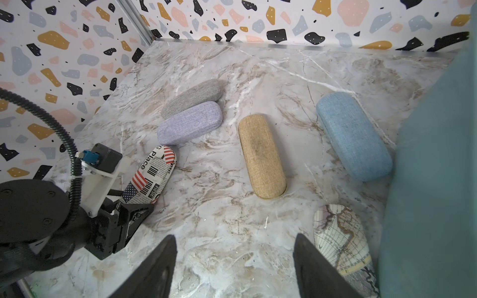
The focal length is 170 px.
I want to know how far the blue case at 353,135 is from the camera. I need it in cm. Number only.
26.1
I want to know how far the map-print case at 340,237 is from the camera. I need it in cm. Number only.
21.1
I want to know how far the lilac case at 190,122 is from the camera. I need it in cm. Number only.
37.6
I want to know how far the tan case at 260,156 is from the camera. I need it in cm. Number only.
28.9
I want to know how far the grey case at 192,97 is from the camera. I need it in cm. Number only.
40.1
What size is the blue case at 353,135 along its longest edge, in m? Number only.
0.154
